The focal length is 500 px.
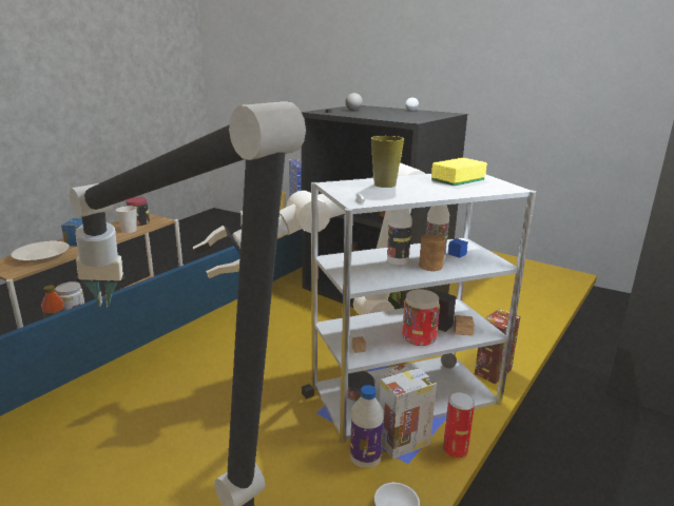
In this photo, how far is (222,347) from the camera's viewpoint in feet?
4.80

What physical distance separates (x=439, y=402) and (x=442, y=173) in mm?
557

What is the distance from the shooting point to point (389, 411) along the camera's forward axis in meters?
1.06

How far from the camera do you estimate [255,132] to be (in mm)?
509

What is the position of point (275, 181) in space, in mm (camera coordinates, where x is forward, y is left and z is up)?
(557, 69, 80)

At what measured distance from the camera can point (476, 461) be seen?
1.09 m

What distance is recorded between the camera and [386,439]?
1.09 metres

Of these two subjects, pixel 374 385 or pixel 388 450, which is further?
pixel 374 385

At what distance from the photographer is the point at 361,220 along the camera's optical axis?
1.57 m

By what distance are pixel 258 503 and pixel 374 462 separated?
0.820 feet

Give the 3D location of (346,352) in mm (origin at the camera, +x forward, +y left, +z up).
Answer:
(1035, -19, -204)

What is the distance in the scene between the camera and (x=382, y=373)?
1.35m

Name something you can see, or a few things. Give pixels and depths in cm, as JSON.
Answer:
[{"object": "cube", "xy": [458, 248], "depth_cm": 117.4}, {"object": "bowl", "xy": [397, 502], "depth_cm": 97.9}, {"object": "cylinder", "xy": [431, 252], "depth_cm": 108.9}, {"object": "can", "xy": [458, 425], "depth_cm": 105.8}]

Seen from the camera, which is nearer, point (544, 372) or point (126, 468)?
point (126, 468)

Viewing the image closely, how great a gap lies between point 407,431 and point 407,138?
3.343ft

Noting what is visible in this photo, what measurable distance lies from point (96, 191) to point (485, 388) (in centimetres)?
101.9

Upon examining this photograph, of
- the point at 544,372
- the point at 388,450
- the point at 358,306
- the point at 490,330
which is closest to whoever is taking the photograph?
the point at 388,450

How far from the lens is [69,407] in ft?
3.95
